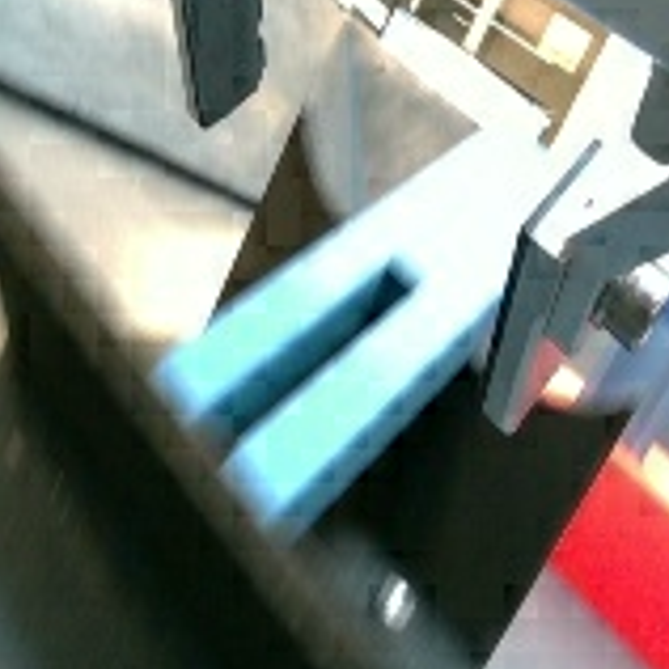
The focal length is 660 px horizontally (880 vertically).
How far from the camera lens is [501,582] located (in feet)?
0.579

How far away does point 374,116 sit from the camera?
688 millimetres

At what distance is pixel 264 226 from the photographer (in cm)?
21.6

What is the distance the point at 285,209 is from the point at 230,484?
12.1cm

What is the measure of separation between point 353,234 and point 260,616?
0.096 metres

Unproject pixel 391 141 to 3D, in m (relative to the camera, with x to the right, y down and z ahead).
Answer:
(0.058, -0.147, 0.678)

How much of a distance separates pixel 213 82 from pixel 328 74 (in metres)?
0.494

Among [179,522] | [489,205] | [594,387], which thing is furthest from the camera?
[594,387]

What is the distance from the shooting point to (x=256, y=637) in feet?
0.349

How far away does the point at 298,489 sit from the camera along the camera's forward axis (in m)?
0.132

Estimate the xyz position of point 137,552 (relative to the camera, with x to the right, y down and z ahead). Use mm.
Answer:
(-41, 34, 136)

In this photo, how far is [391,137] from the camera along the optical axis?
679 mm

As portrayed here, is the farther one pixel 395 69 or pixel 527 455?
pixel 395 69

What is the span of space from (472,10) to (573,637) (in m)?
2.378

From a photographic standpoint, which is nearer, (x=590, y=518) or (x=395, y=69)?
(x=590, y=518)

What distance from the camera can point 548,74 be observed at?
2290mm

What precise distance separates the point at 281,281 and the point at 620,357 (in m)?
0.235

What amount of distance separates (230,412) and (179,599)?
33 mm

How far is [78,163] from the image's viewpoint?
31.4 centimetres

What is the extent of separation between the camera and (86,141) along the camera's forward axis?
0.349m

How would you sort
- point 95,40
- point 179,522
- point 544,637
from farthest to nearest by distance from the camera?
point 95,40 → point 544,637 → point 179,522

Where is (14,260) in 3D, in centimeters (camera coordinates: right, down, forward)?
(-6.2, -1.1, 12.7)

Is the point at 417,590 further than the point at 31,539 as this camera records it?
Yes
